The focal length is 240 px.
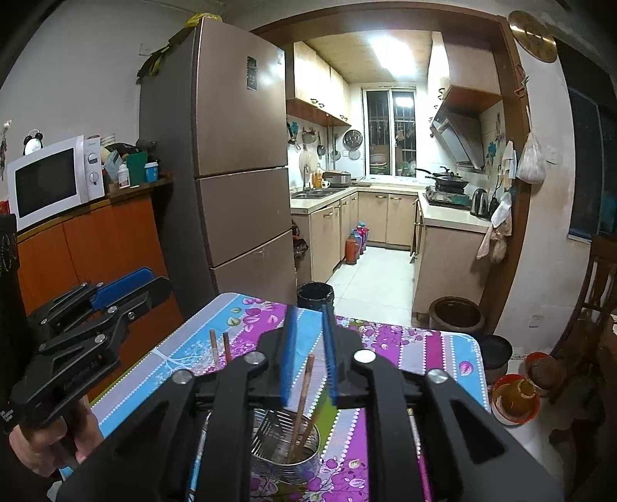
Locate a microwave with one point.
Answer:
(49, 177)

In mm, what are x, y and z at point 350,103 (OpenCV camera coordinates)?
(583, -2140, 2814)

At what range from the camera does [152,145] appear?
798 mm

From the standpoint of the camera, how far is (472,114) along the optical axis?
4.569ft

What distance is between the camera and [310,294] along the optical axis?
1731 mm

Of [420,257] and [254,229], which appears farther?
[420,257]

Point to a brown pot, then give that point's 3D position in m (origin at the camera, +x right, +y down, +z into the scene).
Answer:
(454, 313), at (0.978, 0.389, 1.343)

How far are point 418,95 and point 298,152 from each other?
1946 mm

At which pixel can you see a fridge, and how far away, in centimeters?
(231, 162), 84.3 centimeters

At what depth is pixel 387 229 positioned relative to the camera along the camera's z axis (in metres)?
2.92

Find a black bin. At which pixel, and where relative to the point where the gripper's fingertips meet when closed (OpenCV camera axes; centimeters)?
[314,295], offset (3.6, 25.9, 159.0)

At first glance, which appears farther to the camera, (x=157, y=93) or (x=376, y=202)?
(x=376, y=202)

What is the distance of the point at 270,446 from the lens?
0.884ft

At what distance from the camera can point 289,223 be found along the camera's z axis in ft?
4.17

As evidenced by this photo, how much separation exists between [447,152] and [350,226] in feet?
5.45

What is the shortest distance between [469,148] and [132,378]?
236.7 cm

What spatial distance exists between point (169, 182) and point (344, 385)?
3.307 ft

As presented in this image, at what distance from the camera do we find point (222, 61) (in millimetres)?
642

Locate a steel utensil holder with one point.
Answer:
[285, 448]

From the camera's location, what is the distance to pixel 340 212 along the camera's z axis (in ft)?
7.62

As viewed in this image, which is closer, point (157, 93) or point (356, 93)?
point (157, 93)

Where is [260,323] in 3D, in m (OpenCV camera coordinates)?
(-0.129, 0.179, 0.599)
